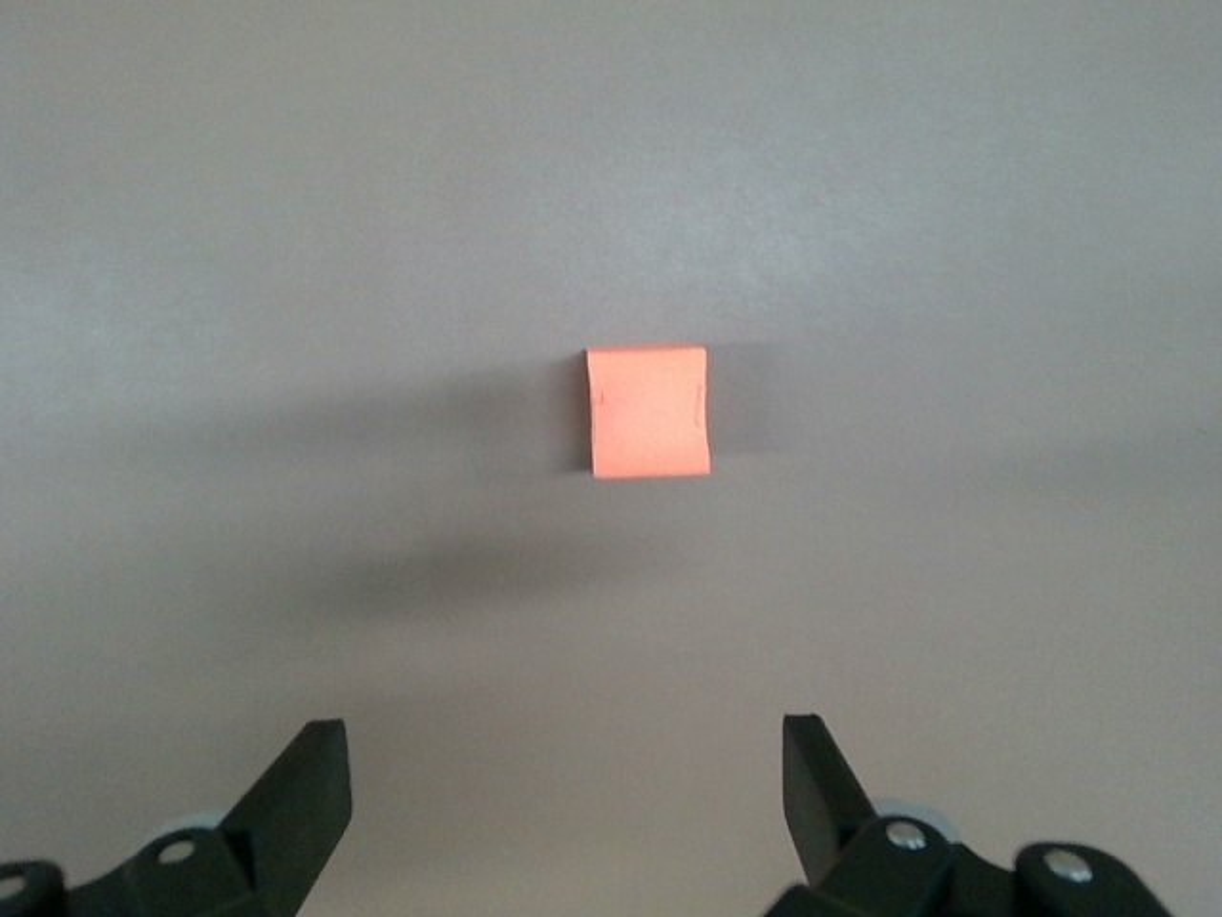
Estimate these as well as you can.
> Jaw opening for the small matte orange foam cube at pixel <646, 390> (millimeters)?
58 millimeters, roughly.
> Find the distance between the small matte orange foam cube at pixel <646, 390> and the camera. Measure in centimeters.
It's about 38.2 centimeters away.
